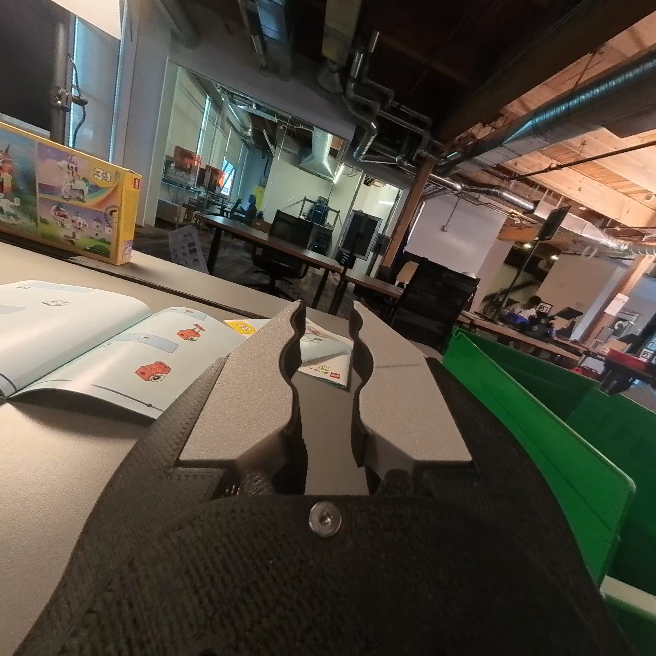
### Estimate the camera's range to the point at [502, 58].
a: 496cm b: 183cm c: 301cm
c

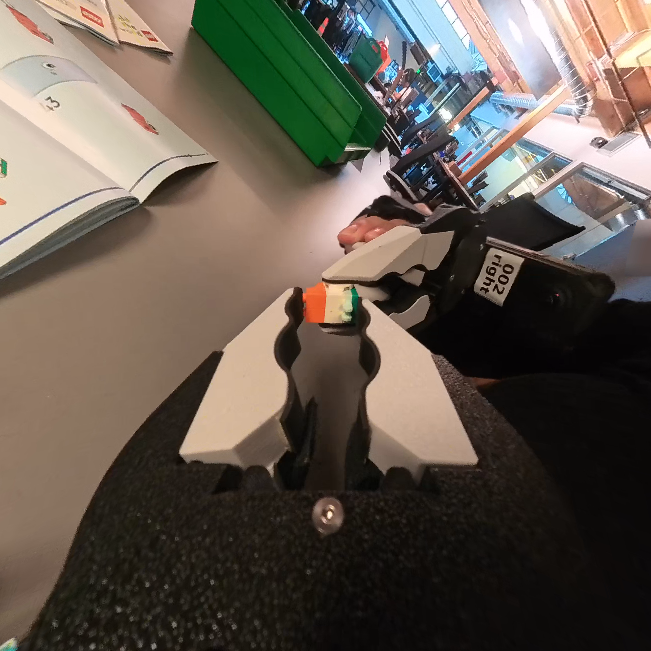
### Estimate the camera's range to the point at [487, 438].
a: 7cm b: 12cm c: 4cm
a

